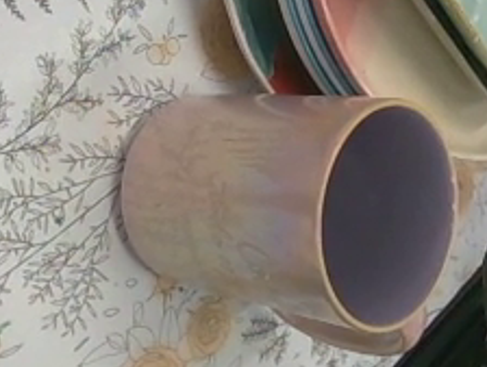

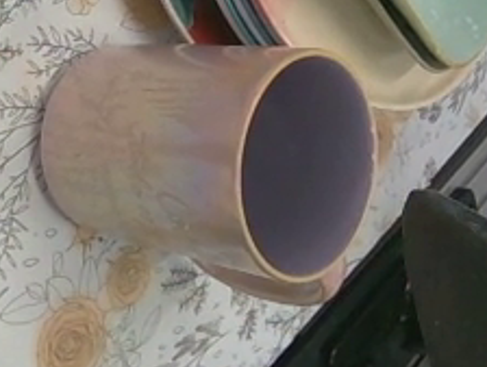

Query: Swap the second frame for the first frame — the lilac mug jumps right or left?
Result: Right.
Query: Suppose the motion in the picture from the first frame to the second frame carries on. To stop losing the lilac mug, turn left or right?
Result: Left.
